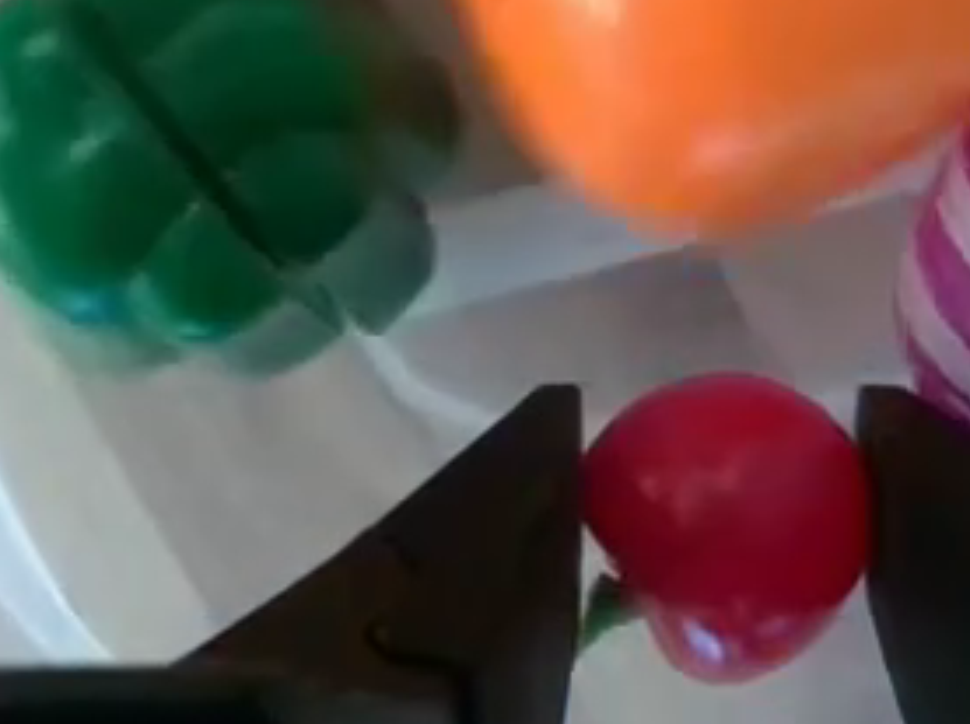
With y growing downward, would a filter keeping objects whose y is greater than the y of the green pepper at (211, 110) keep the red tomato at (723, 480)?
Yes
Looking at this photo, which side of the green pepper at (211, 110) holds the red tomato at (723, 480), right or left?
Right
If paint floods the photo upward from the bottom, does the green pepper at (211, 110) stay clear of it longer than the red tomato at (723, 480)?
Yes
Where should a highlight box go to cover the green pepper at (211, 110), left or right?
Left
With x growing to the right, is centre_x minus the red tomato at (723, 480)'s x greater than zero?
No
